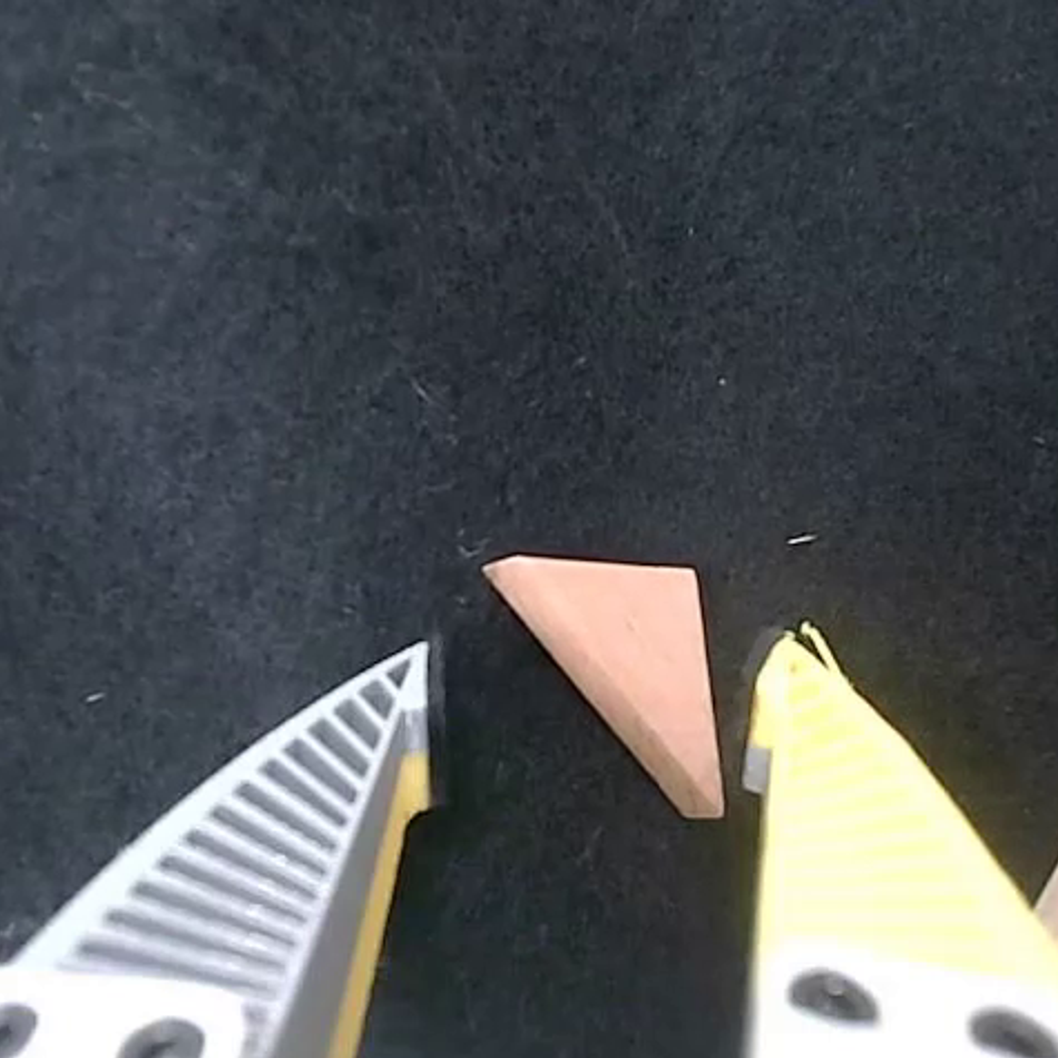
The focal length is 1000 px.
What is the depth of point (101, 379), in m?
0.16
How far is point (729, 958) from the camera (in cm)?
15.9
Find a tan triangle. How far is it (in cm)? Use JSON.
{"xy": [633, 644], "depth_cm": 16.0}
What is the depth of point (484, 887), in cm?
15.9
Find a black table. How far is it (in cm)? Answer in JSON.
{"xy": [136, 268], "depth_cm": 16.6}
